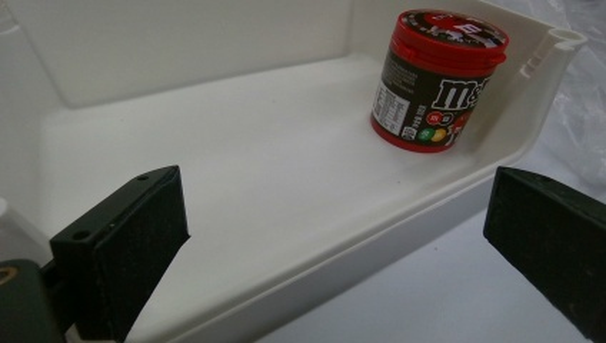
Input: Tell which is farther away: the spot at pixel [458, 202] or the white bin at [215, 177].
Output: The white bin at [215, 177]
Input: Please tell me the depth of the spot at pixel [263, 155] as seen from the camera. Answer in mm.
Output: 202 millimeters
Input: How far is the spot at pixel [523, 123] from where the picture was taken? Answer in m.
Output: 0.180 meters
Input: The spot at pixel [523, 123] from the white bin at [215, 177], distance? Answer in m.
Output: 0.185 meters
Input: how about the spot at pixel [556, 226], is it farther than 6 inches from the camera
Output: No
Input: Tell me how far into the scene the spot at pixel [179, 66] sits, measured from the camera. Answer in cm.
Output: 24.2 centimeters
